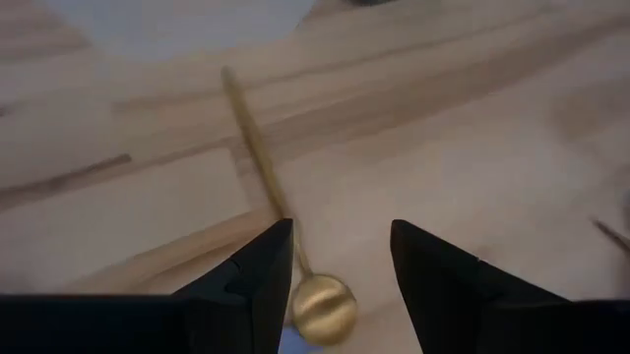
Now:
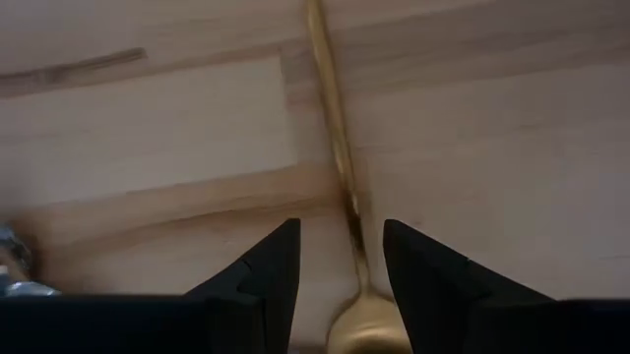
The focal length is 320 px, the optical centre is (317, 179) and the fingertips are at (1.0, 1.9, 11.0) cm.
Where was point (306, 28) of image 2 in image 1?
[240, 128]
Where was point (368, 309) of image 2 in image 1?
[312, 283]
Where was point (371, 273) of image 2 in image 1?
[309, 262]
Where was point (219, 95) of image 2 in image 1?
[189, 177]
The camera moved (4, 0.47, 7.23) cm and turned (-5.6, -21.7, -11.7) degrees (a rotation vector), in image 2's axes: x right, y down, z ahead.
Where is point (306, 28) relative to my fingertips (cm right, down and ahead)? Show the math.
Match in image 1: (240, 128)
Lens distortion: small
Without the rotation = (240, 128) rotated by (5.6, 21.7, 11.7) degrees = (377, 94)
Shift in x = 377 - 306 = 71 px
Pixels from centre = 377 - 317 = 60 px
Depth = (focal length * move right - pixels from centre * move ahead) / shift = (320 * 4 - 60 * 7.23) / 71 = (1280 - 433.8) / 71 = 846.2 / 71 = 11.9 cm
Right of the camera = (x - centre x) * depth / focal length = (306 - 317) * 11.9 / 320 = -0.4 cm
Down from the camera = (y - centre y) * depth / focal length = (28 - 179) * 11.9 / 320 = -5.6 cm
Offset = (right, down, depth) - fingertips = (-0.4, -5.6, 11.9) - (1.0, 1.9, 11.0) = (-1.4, -7.5, 0.9) cm
If I closed now, would that point be between the fingertips? no
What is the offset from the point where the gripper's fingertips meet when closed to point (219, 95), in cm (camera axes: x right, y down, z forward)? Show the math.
Match in image 1: (189, 177)
Lens distortion: small
Without the rotation = (189, 177) rotated by (5.6, 21.7, 11.7) degrees = (321, 134)
Shift in x = 321 - 219 = 102 px
Pixels from centre = 321 - 317 = 4 px
Depth = (focal length * move right - pixels from centre * move ahead) / shift = (320 * 4 - 4 * 7.23) / 102 = (1280 - 28.92) / 102 = 1251.08 / 102 = 12.3 cm
Right of the camera = (x - centre x) * depth / focal length = (219 - 317) * 12.3 / 320 = -3.8 cm
Down from the camera = (y - centre y) * depth / focal length = (95 - 179) * 12.3 / 320 = -3.2 cm
Offset = (right, down, depth) - fingertips = (-3.8, -3.2, 12.3) - (1.0, 1.9, 11.0) = (-4.8, -5.1, 1.3) cm
If I closed now, would that point be between the fingertips? no
